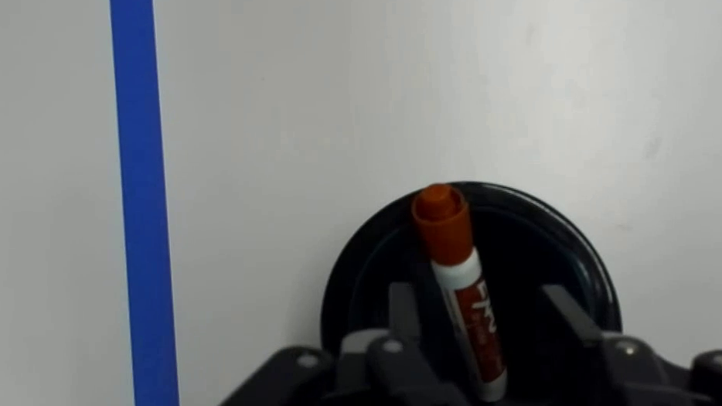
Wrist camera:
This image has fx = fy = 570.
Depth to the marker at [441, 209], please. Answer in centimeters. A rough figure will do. 18cm
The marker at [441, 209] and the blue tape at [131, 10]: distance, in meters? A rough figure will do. 0.23m
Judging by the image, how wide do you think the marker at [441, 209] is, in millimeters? 16mm
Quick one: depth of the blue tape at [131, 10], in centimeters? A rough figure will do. 31cm
